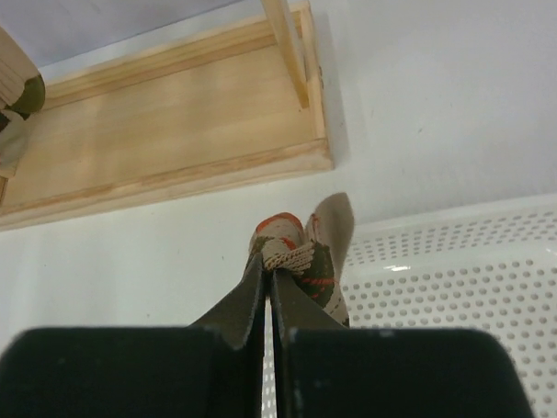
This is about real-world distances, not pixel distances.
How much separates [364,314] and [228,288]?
0.527ft

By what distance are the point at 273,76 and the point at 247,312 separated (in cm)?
47.9

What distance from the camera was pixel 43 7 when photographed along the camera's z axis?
1.969 ft

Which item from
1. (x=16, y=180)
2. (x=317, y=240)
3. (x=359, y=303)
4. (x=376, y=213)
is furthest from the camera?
(x=16, y=180)

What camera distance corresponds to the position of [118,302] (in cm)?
46.5

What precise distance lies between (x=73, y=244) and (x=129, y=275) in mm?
117

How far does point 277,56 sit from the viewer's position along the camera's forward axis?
0.52 meters

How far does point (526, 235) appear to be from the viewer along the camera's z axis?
336mm

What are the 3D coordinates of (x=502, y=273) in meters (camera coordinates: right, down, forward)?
(0.219, 0.063, 0.353)

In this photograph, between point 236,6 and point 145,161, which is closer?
point 145,161

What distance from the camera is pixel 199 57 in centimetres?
54.7

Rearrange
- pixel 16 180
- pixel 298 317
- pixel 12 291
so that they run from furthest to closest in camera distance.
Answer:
pixel 16 180 > pixel 12 291 > pixel 298 317

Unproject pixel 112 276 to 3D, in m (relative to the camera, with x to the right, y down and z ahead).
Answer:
(-0.226, 0.091, 0.482)

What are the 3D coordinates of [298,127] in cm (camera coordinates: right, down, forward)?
(2.6, -10.7, 47.3)

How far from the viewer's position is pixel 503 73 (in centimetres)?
42.6

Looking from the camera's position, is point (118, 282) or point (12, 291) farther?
point (12, 291)

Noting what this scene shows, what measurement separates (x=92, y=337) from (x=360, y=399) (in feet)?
0.08

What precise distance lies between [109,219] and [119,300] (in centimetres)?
12.3

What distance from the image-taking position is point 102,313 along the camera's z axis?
0.47 metres

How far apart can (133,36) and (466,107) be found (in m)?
0.57

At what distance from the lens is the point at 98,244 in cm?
50.5

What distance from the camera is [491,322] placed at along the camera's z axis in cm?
34.2

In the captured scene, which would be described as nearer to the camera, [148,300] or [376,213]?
[376,213]
